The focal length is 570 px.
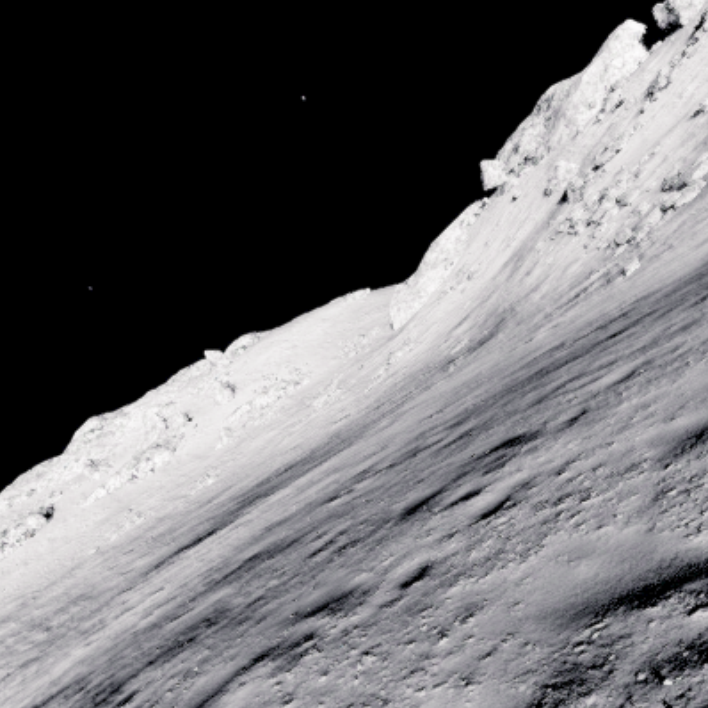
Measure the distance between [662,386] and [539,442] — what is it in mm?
1755

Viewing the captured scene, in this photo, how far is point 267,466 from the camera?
143ft

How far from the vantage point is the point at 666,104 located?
38776mm

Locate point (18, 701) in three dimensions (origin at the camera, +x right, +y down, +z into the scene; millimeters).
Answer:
(-10582, 10981, 16713)

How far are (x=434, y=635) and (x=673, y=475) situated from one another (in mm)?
2489

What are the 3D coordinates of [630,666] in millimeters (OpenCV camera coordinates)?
(1479, 1673, 2832)

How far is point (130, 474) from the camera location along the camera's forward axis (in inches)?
2444

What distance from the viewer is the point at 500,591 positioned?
444cm

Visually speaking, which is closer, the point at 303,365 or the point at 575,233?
the point at 575,233

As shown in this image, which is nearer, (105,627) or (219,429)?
(105,627)

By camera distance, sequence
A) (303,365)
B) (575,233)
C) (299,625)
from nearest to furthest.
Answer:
(299,625) → (575,233) → (303,365)

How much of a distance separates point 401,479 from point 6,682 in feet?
75.9

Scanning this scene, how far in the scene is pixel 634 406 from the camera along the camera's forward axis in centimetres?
742

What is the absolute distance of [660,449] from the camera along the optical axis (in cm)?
554

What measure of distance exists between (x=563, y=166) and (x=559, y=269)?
50.8 ft

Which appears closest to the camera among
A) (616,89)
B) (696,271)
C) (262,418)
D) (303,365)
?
(696,271)

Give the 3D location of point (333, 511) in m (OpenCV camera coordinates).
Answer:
(-0.46, 3.56, 12.36)

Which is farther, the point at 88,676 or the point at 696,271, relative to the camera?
the point at 696,271

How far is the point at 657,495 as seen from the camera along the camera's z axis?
4611 millimetres

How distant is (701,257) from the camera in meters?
18.6

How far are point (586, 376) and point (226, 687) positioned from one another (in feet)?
27.7

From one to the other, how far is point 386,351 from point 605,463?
1912 inches

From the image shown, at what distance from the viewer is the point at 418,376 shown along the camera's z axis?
39.7m
